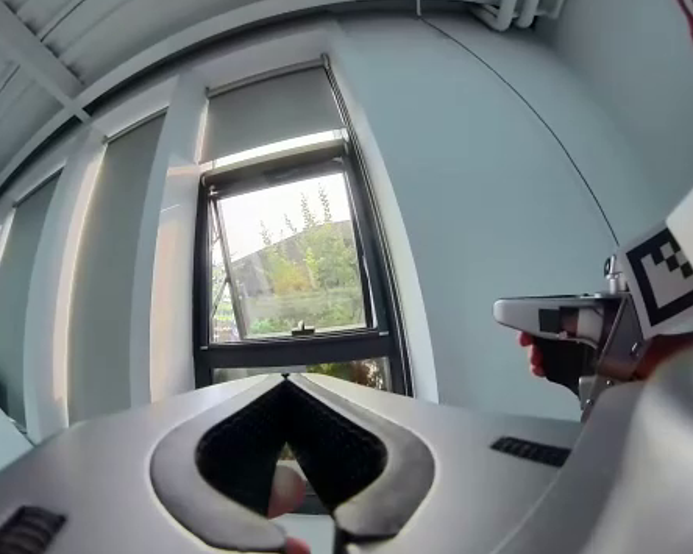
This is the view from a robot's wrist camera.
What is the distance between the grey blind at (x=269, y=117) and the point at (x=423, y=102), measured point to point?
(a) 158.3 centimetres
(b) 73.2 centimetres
(b)
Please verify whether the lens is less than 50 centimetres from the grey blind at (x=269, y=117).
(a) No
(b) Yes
(a)
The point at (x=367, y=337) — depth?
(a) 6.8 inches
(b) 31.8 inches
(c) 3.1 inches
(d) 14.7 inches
(b)
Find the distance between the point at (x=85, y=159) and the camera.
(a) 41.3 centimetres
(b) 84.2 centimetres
(b)
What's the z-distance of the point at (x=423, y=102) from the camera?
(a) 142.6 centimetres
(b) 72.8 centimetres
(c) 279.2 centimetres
(b)
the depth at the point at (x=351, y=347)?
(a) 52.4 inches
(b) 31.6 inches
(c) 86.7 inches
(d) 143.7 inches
(b)
